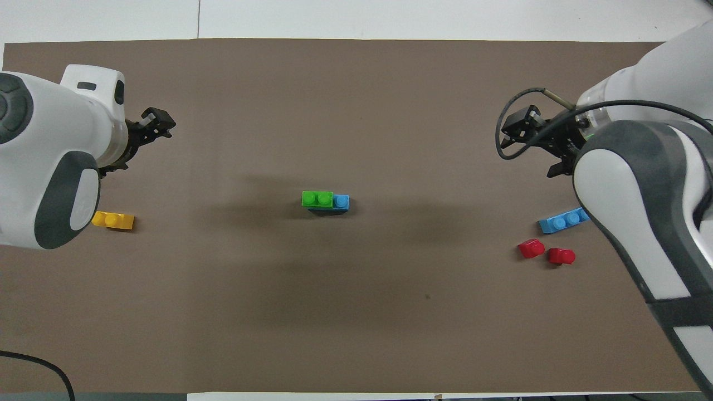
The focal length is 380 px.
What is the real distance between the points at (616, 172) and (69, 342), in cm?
102.7
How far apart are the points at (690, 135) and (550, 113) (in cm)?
61.0
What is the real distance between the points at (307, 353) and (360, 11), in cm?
79.5
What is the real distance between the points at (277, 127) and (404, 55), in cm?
34.1
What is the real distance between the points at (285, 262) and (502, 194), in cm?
50.7
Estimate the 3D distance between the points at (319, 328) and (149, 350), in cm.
36.5
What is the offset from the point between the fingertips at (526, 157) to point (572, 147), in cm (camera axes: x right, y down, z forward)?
-0.3, 0.3, -14.1
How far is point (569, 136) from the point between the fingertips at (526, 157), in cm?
14.8
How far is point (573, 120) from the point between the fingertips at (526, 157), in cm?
16.1
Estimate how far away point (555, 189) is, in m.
0.853
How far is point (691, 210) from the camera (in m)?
0.320
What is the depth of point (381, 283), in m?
0.840
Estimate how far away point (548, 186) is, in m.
0.855
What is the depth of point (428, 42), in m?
0.898
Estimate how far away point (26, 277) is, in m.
0.842
